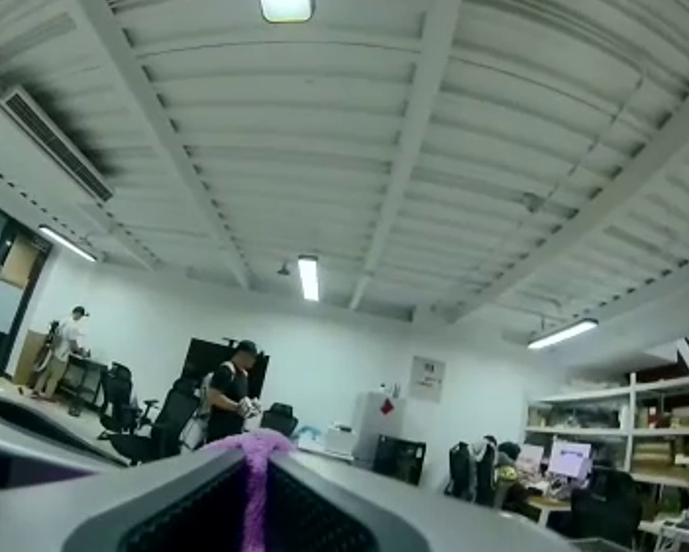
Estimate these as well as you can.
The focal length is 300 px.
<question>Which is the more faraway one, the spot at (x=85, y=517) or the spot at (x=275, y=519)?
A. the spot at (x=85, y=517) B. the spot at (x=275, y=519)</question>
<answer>B. the spot at (x=275, y=519)</answer>
